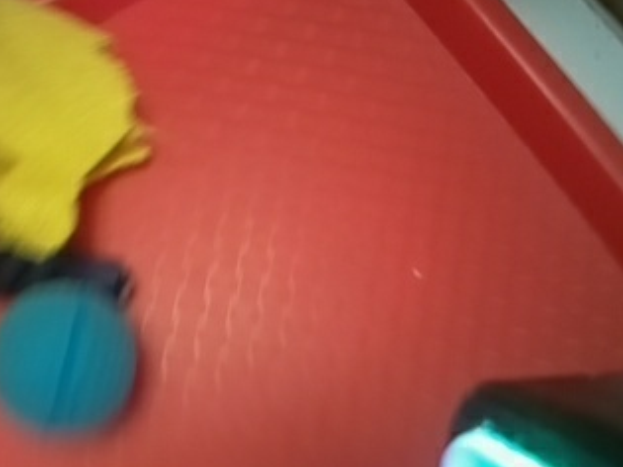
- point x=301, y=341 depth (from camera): 21.0 cm
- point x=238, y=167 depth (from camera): 22.0 cm
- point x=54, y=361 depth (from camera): 17.7 cm
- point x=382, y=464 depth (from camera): 20.4 cm
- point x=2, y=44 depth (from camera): 19.9 cm
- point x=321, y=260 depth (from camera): 21.6 cm
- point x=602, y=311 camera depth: 22.3 cm
